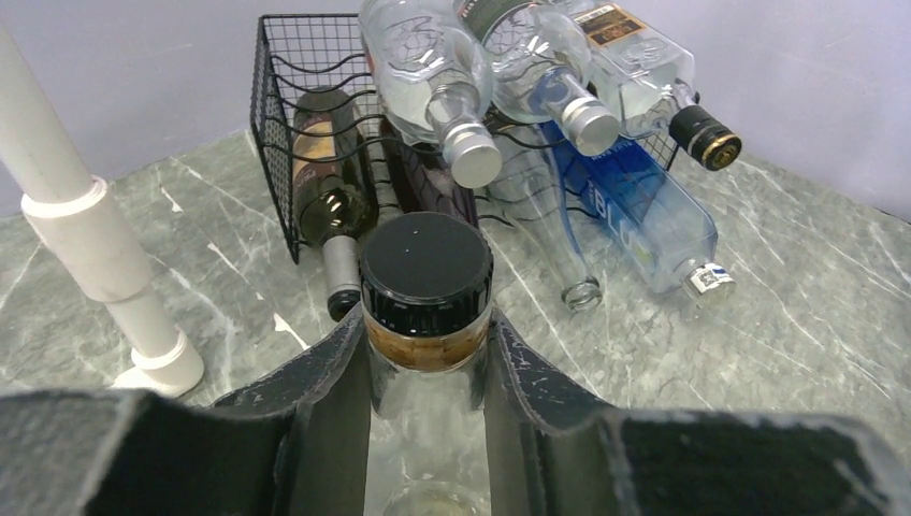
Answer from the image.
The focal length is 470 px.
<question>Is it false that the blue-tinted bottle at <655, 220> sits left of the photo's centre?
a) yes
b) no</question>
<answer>a</answer>
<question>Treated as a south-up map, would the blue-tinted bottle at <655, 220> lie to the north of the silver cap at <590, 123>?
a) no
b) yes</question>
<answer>b</answer>
